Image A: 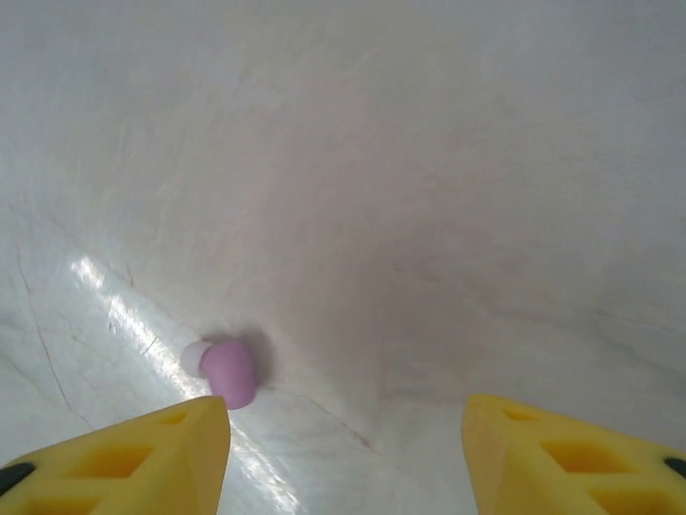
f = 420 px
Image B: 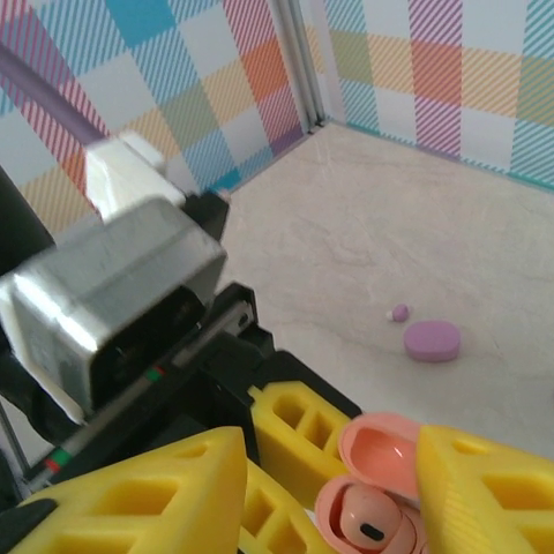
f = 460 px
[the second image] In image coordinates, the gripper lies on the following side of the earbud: left.
